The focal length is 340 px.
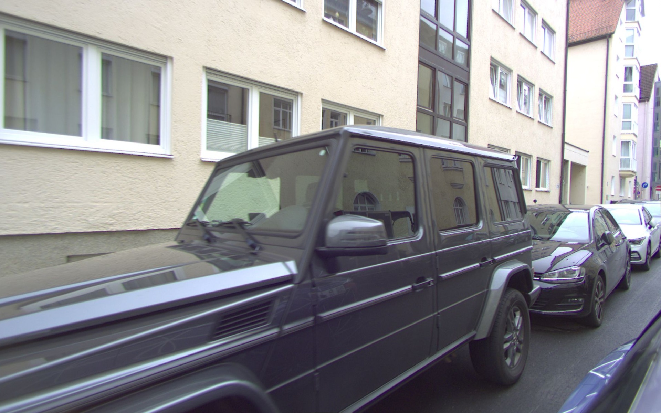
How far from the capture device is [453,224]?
2776mm

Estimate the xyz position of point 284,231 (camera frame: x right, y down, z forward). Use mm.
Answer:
(-382, 252, 3113)

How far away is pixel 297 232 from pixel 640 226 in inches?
341

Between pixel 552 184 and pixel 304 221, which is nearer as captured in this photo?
pixel 304 221

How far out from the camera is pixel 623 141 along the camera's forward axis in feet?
84.1

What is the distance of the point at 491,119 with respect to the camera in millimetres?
11054

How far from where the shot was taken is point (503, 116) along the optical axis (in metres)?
11.7

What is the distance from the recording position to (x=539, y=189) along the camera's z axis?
46.4 ft

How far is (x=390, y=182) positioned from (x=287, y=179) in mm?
1258

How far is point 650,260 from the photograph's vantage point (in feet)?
24.6

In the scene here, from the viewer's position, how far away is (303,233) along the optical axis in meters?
3.04

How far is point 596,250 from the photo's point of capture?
4410 millimetres

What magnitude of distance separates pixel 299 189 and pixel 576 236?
14.0ft

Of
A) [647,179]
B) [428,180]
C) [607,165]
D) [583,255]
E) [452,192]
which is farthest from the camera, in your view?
[647,179]

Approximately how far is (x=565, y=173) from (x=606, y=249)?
1521 centimetres

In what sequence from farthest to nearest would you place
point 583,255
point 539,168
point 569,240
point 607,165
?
point 607,165 → point 539,168 → point 569,240 → point 583,255

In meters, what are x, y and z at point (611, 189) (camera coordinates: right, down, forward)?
(19.47, -0.86, 23.32)

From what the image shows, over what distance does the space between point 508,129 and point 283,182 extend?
1135 centimetres

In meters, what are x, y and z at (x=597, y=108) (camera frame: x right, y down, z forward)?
(18.66, -6.22, 23.50)

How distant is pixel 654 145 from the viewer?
36.4 metres

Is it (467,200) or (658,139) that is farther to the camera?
(658,139)

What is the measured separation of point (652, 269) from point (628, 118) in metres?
25.3

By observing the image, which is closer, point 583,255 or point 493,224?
point 493,224
